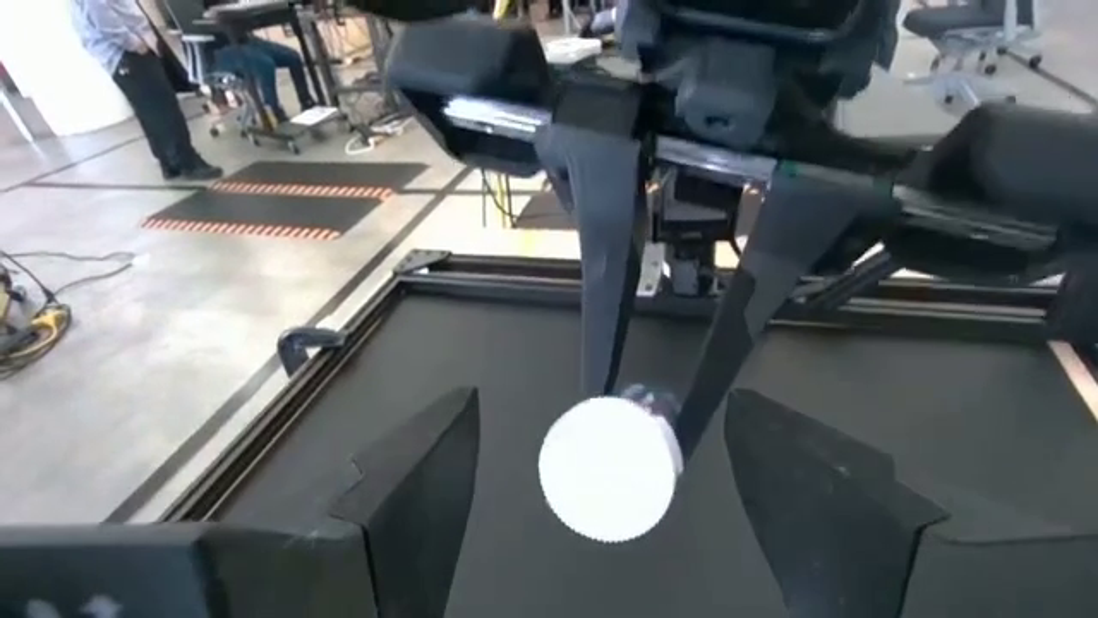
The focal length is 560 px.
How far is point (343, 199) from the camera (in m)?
3.121
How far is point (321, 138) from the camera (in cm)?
408.0
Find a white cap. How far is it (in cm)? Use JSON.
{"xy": [611, 454], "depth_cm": 10.5}
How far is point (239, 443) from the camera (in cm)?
50.3
